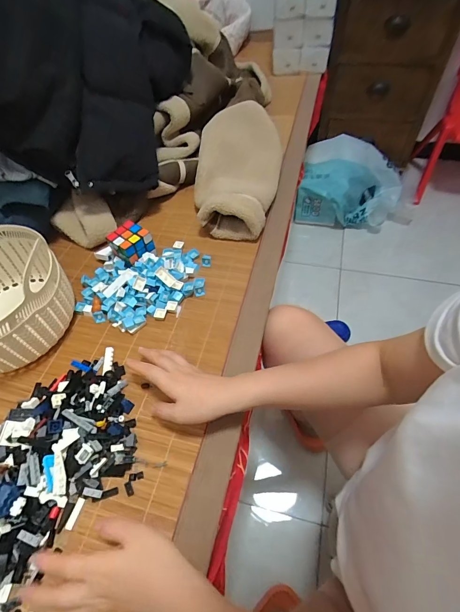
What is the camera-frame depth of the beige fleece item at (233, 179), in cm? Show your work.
Opposite edges: (248, 100), (229, 240)
Actual span parallel to the image plane ≈ 31.3 cm
Span in pixels = √((248 − 229)² + (240 − 100)²) = 141 px
Focal length ≈ 320 px
Depth = focal length × actual span ÷ span in pixels = 320 × 31.3 ÷ 141 = 71.0 cm
